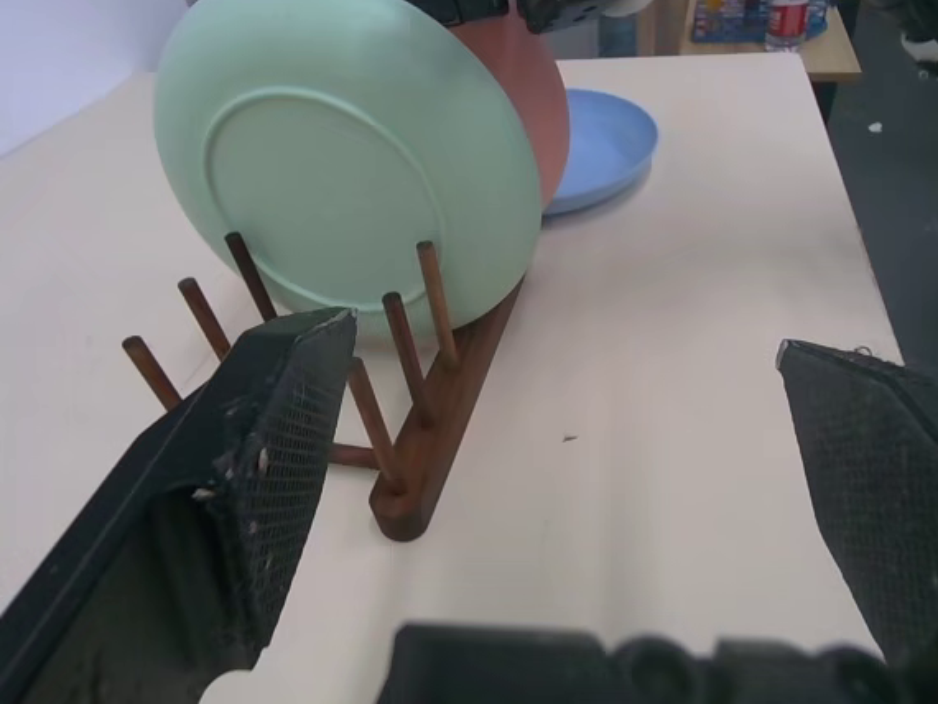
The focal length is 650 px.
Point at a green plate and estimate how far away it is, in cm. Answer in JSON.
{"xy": [331, 127], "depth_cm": 24.0}
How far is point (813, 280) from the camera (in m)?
0.360
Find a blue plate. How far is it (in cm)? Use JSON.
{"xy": [612, 132], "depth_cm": 50.8}
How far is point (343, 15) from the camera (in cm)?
22.1
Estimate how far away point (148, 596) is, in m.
0.057
